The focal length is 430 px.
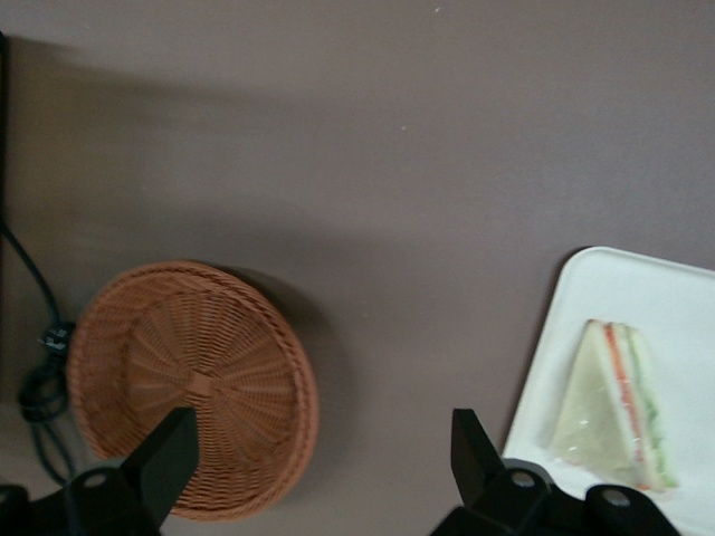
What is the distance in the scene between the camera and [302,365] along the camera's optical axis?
427mm

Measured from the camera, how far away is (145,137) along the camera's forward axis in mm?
486

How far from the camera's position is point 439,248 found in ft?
1.456

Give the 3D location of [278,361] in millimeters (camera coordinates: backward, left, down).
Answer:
(-479, 90, 97)

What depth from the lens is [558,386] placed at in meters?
0.439

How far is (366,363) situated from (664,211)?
1.069 feet

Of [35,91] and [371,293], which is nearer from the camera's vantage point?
[371,293]

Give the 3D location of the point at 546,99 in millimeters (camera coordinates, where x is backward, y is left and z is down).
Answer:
(-406, -176, -164)

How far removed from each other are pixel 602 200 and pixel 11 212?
673 millimetres

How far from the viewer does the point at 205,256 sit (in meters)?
0.493

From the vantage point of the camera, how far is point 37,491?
23.21 inches

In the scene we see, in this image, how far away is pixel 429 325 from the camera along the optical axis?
457 mm

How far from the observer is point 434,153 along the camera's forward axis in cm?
43.2

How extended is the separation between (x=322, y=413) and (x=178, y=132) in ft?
1.163

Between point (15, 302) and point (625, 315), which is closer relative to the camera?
point (625, 315)

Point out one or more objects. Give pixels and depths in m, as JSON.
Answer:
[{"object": "tray", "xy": [660, 302], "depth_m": 0.410}, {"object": "reddish-brown wicker basket", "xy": [190, 385], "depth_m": 0.504}]

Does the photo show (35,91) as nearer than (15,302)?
Yes

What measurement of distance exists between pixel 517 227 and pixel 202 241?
0.340 m
